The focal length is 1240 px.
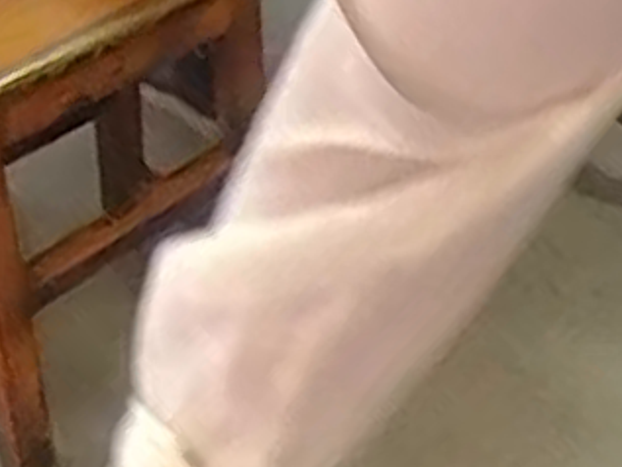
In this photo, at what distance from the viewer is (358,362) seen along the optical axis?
14.41 inches

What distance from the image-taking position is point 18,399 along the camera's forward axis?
1.119 meters

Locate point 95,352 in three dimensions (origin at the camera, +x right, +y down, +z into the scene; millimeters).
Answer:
(-223, 123, 1274)

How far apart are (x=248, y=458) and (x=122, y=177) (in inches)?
44.51

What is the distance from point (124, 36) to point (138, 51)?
0.050m

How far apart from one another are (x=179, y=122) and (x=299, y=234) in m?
1.498

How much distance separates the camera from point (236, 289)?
1.178 ft

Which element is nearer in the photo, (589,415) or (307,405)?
(307,405)

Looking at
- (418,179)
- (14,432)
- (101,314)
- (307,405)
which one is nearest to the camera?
(418,179)

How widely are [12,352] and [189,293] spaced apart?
0.771 m

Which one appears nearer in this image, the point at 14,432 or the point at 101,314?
the point at 14,432

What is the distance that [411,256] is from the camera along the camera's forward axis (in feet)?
1.105

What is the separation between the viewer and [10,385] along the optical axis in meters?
1.110

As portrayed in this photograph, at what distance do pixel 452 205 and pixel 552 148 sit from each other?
29 mm

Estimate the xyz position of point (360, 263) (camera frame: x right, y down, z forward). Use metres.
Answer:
(0.013, 0.008, 0.343)

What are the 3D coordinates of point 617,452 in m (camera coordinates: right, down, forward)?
(0.306, 0.219, 1.304)

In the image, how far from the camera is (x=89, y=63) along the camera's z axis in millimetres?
1037

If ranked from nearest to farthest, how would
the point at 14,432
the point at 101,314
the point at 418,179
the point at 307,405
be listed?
the point at 418,179 → the point at 307,405 → the point at 14,432 → the point at 101,314

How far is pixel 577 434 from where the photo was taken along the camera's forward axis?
1.308m

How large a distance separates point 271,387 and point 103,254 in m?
0.820

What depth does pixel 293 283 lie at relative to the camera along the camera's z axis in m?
0.352

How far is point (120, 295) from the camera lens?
129.2 centimetres
